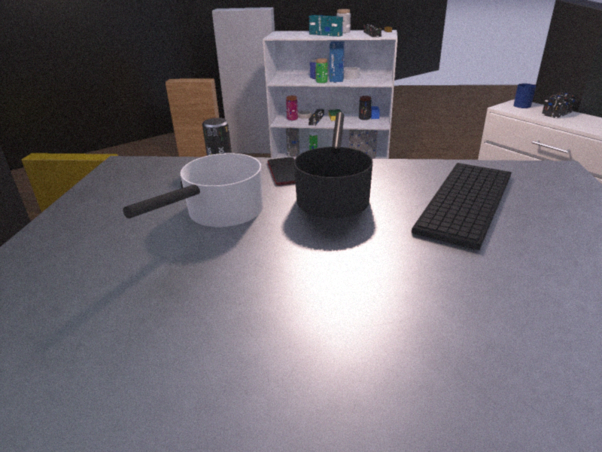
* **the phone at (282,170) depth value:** 1141 millimeters.
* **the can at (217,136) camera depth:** 1125 millimeters.
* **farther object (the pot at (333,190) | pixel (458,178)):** Pixel (458,178).
